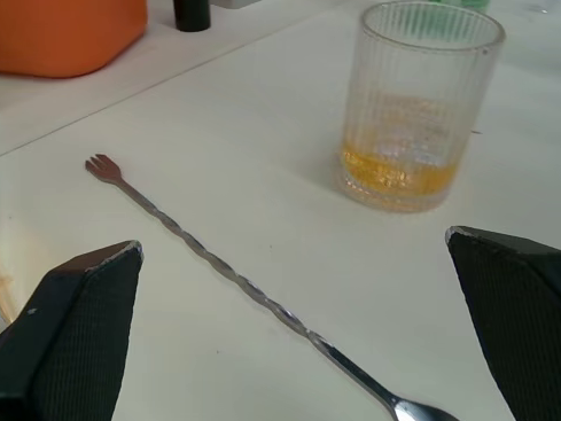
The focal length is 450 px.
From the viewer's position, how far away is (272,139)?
30.7cm

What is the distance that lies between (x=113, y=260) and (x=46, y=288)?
0.01 meters

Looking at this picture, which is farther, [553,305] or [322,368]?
[322,368]

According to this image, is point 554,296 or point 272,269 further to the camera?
point 272,269

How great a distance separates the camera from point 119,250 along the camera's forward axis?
89 millimetres

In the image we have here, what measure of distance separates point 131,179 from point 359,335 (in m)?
0.16

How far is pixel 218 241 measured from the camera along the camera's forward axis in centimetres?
23.2

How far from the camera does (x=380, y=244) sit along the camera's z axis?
0.23 m

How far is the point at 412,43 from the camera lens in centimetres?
25.2

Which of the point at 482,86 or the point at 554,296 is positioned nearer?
the point at 554,296

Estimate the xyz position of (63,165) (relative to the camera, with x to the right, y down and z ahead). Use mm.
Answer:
(-138, -28, 279)

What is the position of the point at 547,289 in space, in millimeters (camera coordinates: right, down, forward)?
(40, 12, 70)

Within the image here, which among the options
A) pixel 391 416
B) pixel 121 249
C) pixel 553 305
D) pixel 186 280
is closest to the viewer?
pixel 553 305

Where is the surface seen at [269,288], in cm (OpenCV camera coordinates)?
(-0.6, 3.6, 20.9)

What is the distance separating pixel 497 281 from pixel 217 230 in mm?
170

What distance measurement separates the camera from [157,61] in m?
0.40

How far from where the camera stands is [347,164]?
26.1cm

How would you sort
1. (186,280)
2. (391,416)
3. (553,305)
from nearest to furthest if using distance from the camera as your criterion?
(553,305) → (391,416) → (186,280)

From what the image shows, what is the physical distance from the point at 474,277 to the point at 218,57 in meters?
0.36

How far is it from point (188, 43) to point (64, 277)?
1.317 feet

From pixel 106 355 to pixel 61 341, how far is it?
0.051ft

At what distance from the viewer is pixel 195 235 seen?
234 mm

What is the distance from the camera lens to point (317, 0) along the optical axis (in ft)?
1.74
